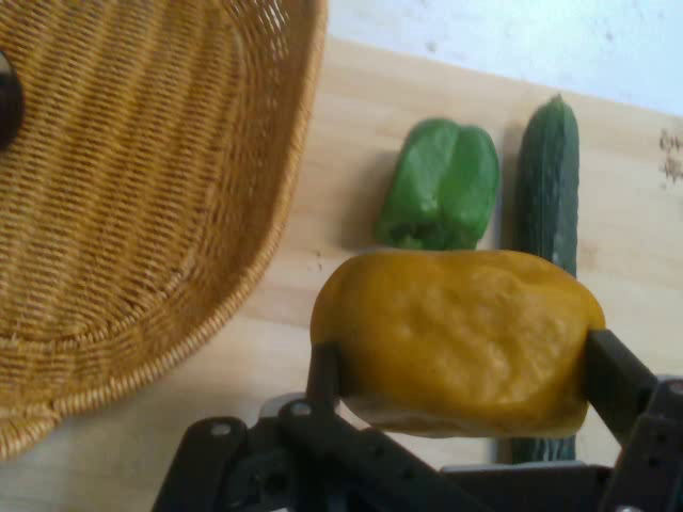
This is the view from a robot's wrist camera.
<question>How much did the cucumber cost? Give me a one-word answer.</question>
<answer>Unknown</answer>
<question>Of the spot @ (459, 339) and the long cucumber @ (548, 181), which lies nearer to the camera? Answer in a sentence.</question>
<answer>The spot @ (459, 339) is nearer the lens.</answer>
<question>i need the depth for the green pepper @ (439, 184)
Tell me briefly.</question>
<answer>372 mm, roughly.</answer>
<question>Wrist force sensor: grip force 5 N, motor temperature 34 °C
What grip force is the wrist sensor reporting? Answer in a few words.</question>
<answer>5 N</answer>
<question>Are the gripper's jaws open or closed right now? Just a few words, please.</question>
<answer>Closed around an object</answer>
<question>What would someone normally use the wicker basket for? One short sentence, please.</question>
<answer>It is normally used for holding or carrying things such as fruit and vegetables.</answer>
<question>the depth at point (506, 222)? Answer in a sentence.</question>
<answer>I'd estimate 435 mm.</answer>
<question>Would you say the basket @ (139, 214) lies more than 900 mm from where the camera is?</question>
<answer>no</answer>
